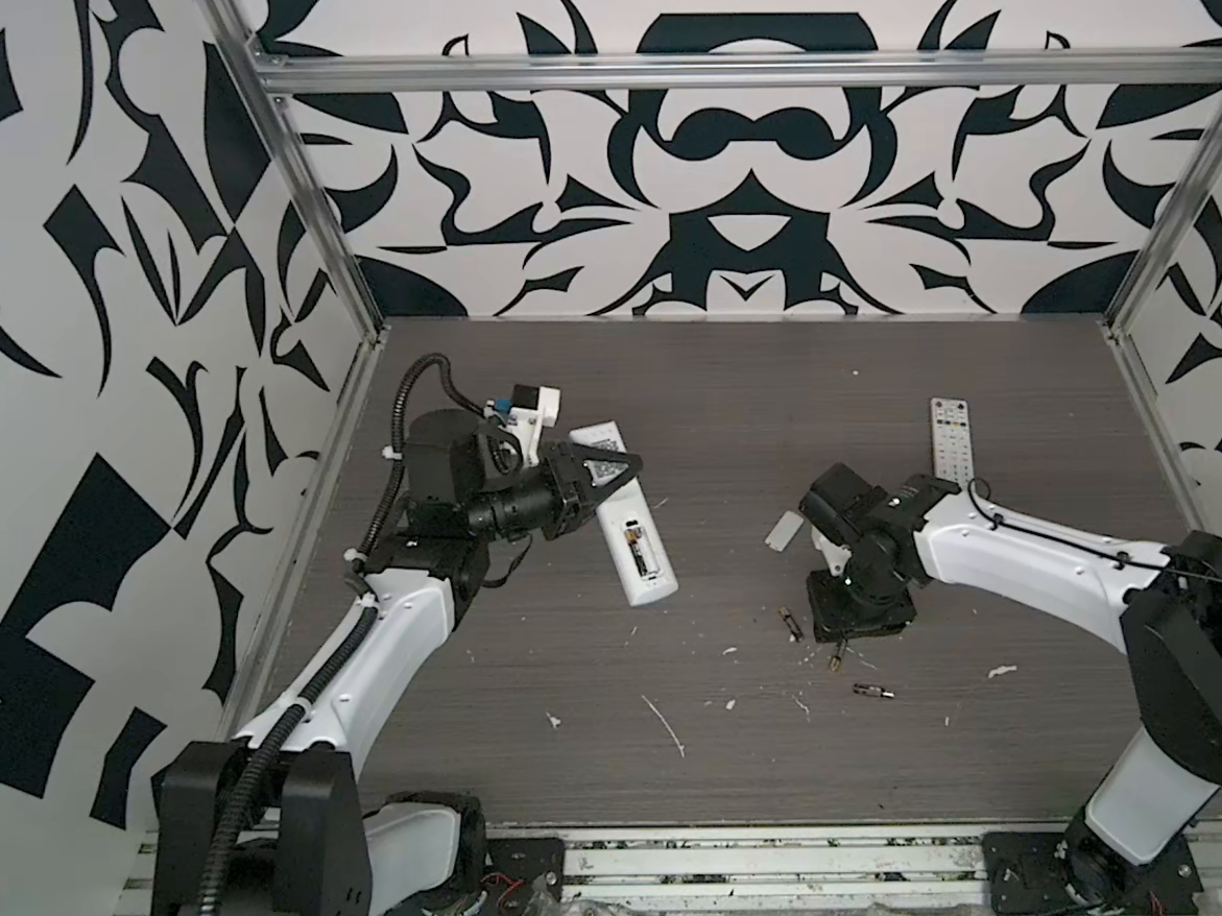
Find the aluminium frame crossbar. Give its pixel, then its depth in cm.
(271, 71), 93.9 cm
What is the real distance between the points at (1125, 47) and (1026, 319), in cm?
42.7
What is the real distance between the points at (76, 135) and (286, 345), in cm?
38.7
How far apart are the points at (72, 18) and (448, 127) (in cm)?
39.2
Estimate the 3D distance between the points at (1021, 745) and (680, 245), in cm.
78.0
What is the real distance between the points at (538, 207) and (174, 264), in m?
0.448
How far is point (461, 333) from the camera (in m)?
1.269
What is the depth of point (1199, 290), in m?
1.092
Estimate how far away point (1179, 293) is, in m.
1.142
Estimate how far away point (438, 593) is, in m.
0.587
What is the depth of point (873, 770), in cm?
82.0
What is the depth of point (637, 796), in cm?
80.5
